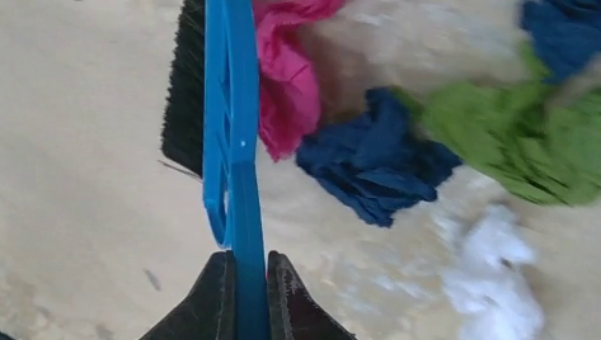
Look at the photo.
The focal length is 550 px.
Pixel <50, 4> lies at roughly 24 centimetres from the camera.
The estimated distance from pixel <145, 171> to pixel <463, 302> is 15 centimetres.
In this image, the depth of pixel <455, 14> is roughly 17 centimetres.
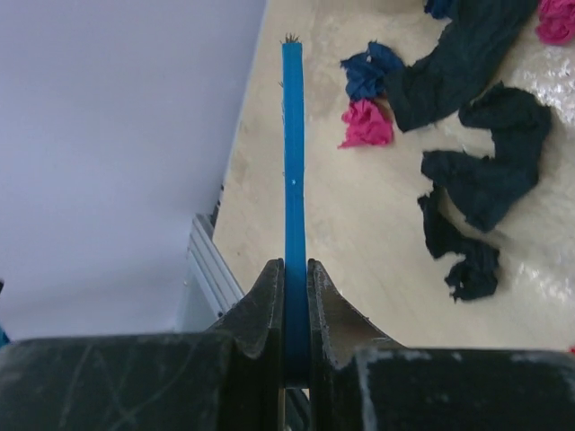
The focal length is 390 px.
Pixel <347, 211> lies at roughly 38 centimetres from the camera.
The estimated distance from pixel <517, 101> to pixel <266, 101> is 32 centimetres.
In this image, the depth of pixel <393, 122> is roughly 32 centimetres.
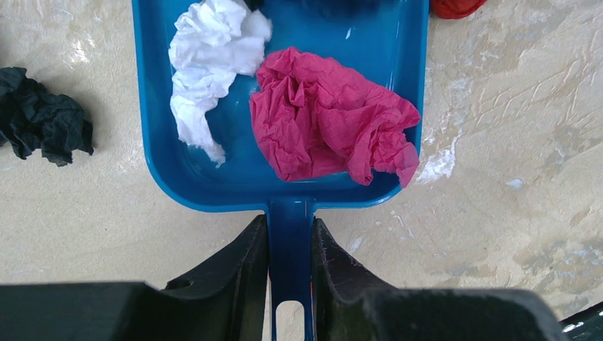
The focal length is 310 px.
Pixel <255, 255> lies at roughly 10 centimetres from the camera.
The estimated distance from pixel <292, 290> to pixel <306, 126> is 7 centimetres.
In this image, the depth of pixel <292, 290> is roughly 13 centimetres.
